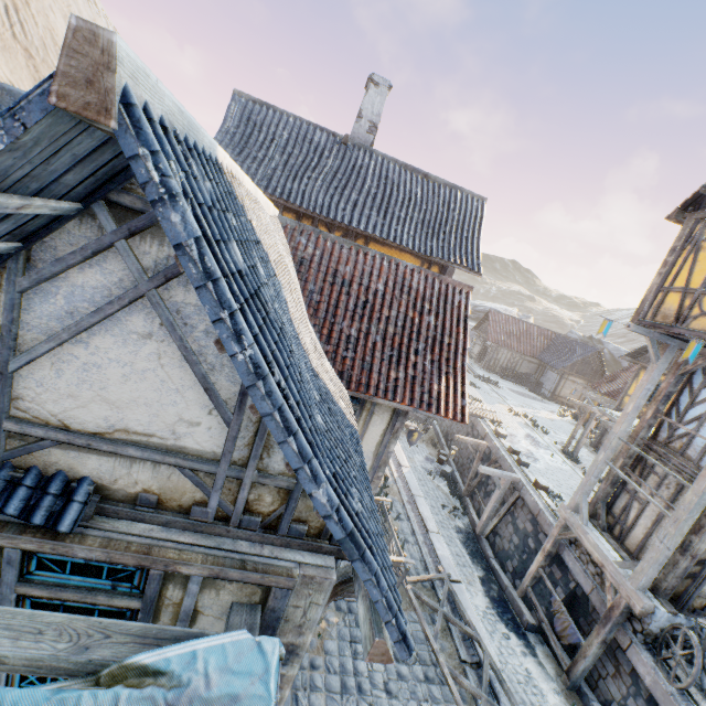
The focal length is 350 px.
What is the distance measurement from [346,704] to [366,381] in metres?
5.28

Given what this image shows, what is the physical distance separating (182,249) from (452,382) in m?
7.78

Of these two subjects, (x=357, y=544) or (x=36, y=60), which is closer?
(x=357, y=544)

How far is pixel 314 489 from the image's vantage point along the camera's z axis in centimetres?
219

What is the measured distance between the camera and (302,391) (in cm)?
279

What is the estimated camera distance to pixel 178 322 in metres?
2.53

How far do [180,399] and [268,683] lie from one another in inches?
81.4

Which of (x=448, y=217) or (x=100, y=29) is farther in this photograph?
(x=448, y=217)

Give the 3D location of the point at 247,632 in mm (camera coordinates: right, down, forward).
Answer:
(-801, 2126, 2684)

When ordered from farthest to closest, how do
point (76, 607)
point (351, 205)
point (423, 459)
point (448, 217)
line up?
point (423, 459) > point (448, 217) > point (351, 205) > point (76, 607)

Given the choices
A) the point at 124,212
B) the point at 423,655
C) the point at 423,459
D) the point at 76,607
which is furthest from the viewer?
the point at 423,459

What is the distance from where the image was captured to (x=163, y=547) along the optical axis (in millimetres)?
2809

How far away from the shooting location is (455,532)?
15211mm

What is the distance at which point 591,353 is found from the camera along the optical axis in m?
31.9

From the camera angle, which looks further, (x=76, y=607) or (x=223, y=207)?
(x=76, y=607)

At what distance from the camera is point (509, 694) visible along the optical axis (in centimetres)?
588

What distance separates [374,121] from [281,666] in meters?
15.4

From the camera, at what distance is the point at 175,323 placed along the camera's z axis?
2518 mm

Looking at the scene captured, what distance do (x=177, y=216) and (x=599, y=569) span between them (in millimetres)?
12928

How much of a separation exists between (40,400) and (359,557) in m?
2.54

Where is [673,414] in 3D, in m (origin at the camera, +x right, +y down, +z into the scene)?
(9.01, 1.72, 9.93)

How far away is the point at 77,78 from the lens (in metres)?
1.37

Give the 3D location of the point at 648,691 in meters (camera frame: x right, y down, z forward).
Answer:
(6.54, 7.50, 7.83)
